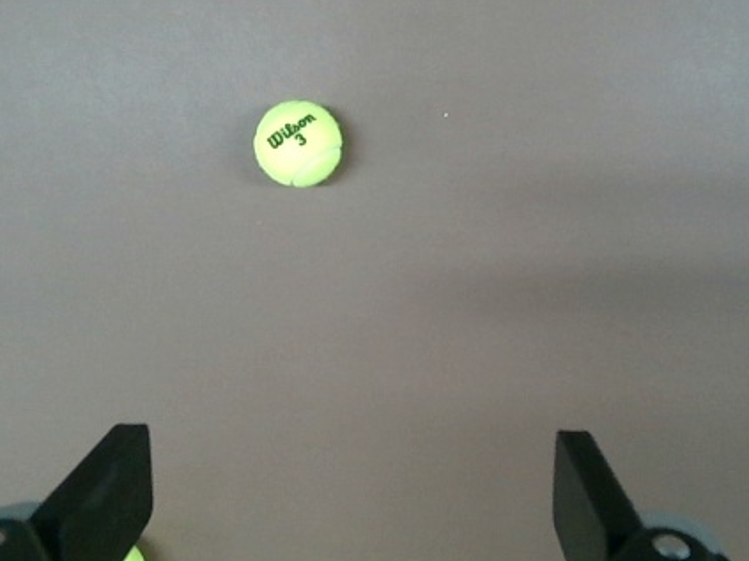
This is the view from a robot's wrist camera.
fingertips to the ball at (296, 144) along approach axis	36 cm
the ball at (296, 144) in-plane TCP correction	Left by 7 cm, then up by 8 cm
